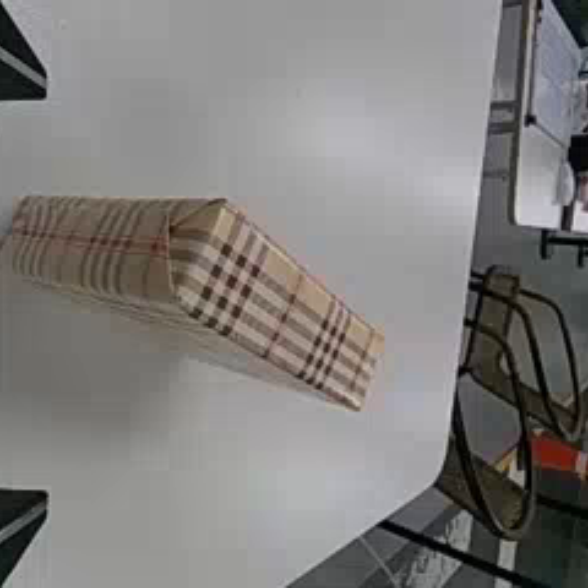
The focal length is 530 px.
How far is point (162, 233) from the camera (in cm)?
13.6
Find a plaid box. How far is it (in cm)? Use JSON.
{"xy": [167, 260], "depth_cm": 13.2}
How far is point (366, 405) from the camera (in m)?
0.432
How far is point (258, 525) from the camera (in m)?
0.347
